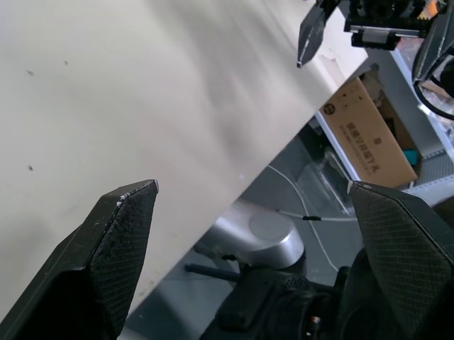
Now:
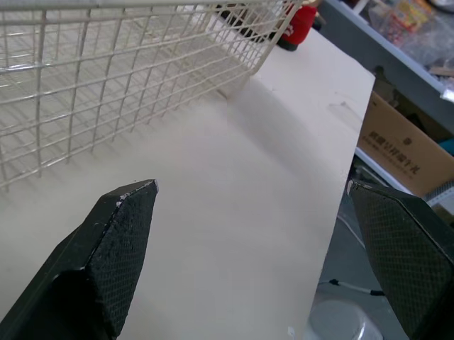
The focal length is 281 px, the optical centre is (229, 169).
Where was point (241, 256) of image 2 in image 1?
[217, 111]
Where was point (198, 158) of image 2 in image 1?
[201, 31]
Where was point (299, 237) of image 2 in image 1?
[266, 125]
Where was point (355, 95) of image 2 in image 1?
[345, 59]
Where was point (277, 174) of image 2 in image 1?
[262, 77]
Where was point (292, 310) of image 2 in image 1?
[246, 164]
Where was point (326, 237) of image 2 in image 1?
[287, 137]
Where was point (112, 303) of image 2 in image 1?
on the gripper
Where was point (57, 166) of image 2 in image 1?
out of view
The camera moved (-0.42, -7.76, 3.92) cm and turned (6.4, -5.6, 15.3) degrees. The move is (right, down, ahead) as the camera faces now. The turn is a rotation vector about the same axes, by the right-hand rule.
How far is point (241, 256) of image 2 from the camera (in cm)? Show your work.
Same point in image 1: (217, 111)
Lens distortion: small
With the camera's turn undone = (217, 111) rotated by (-6.4, 5.6, -15.3) degrees = (234, 144)
Shift in y = 144 - 256 = -112 px
Pixels from centre = 144 - 169 = -25 px
Depth = (focal length * move down - pixels from centre * move ahead) / shift = (281 * (-7.76) - (-25) * 3.92) / (-112) = (-2180.56 - (-98)) / (-112) = -2082.56 / (-112) = 18.6 cm
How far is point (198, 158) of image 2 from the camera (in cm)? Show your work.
Same point in image 1: (201, 31)
Lens distortion: small
With the camera's turn undone = (201, 31) rotated by (-6.4, 5.6, -15.3) degrees = (199, 77)
Shift in y = 77 - 158 = -81 px
Pixels from centre = 77 - 169 = -92 px
Depth = (focal length * move down - pixels from centre * move ahead) / shift = (281 * (-7.76) - (-92) * 3.92) / (-81) = (-2180.56 - (-360.64)) / (-81) = -1819.92 / (-81) = 22.5 cm
